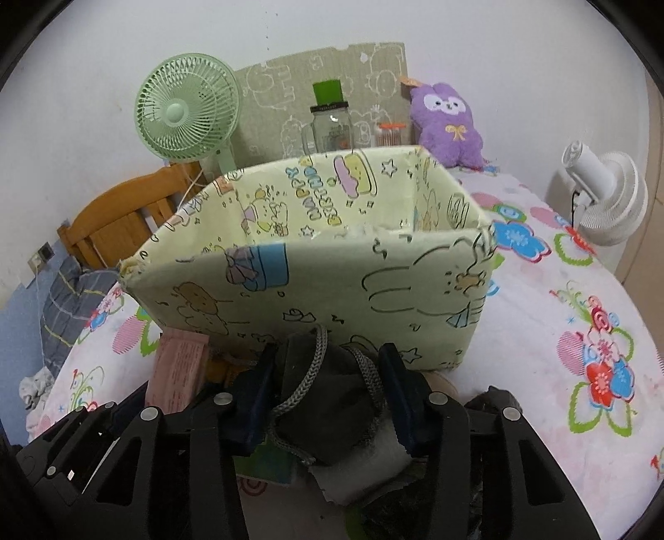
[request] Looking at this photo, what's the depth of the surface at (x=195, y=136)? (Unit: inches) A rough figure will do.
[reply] I'd estimate 13 inches.
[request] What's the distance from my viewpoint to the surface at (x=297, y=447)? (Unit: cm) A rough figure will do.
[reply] The surface at (x=297, y=447) sits about 9 centimetres away.
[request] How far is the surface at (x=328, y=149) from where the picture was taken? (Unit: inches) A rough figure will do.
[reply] It's roughly 17 inches from the lens.
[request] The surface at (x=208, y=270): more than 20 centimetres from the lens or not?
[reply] No
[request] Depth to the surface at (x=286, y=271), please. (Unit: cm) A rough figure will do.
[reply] Close to 10 centimetres.
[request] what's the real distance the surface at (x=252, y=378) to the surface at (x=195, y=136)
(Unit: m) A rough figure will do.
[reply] 0.44 metres
